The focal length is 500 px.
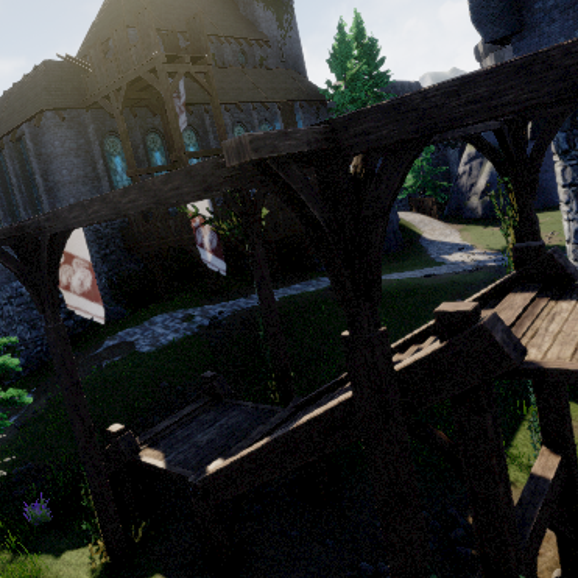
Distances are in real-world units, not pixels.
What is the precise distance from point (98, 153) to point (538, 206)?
40.1 m

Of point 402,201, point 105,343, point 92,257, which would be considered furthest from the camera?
point 402,201

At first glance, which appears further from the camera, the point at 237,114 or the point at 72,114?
the point at 237,114

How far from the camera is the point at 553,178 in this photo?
48865 mm

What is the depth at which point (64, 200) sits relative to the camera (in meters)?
24.9

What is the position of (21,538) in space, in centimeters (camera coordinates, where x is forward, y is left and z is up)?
(1040, 588, -541)

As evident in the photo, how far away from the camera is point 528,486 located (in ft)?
25.1

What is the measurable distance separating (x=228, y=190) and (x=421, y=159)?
151 ft

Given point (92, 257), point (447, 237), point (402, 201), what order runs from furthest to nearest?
point (402, 201), point (447, 237), point (92, 257)

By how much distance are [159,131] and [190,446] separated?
23.4m

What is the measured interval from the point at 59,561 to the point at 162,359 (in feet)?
27.6

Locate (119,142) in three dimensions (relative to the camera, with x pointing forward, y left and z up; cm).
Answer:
(2704, 981, 845)

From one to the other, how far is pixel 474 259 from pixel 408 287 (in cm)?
1007

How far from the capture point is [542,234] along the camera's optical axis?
125ft

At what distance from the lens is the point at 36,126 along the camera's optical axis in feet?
80.7

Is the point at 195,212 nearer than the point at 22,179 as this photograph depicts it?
Yes

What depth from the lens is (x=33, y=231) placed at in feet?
25.2

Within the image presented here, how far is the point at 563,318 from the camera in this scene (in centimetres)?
651

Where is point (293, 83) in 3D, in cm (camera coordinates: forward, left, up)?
(4155, -14, 1740)

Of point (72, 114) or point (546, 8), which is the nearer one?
point (546, 8)

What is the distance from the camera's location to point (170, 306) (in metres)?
21.9

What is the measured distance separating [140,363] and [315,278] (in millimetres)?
12608

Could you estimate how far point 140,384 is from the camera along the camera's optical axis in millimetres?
15953
